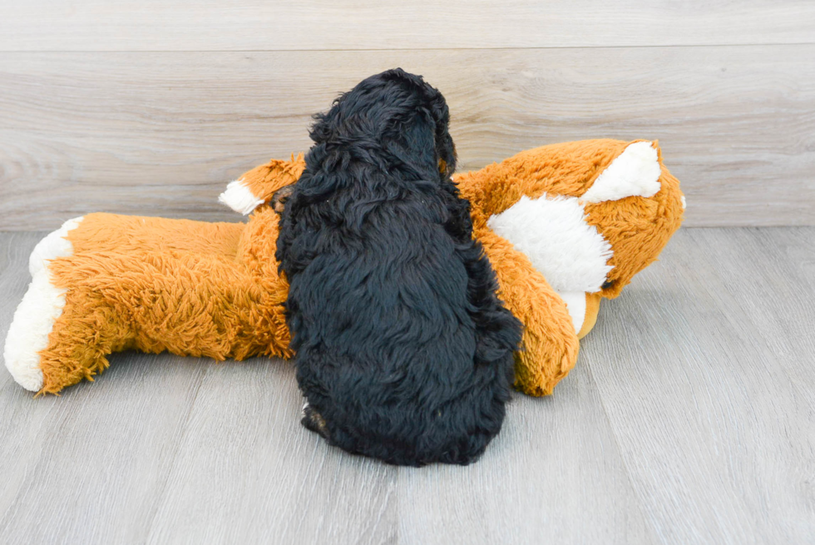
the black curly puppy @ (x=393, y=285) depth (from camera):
64.8 cm
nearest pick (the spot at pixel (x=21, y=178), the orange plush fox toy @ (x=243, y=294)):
the orange plush fox toy @ (x=243, y=294)
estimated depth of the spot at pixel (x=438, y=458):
65.3 cm
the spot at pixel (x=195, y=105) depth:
92.3 cm
